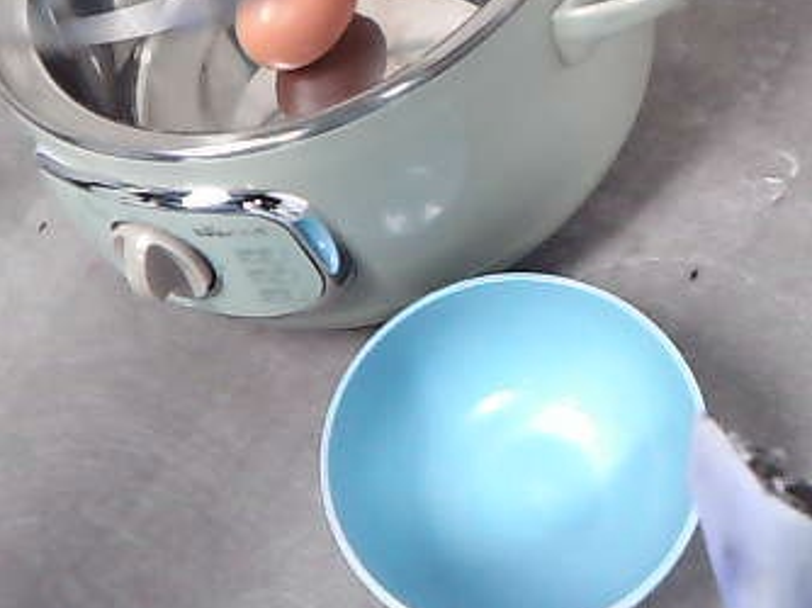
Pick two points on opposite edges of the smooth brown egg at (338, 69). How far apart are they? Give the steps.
Physical size ≈ 5.1 cm
Edge pixels: (282, 111), (382, 37)
Apparent size = √((382 − 282)² + (111 − 37)²) = 124 px
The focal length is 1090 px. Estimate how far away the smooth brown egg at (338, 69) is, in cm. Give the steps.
Depth = focal length × physical size ÷ apparent size = 1090 × 5.1 ÷ 124 = 44.8 cm
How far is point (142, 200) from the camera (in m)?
0.360
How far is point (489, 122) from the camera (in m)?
0.345
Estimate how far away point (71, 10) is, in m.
0.427
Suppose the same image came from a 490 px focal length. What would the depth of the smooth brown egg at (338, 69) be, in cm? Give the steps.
Depth = focal length × physical size ÷ apparent size = 490 × 5.1 ÷ 124 = 20.2 cm
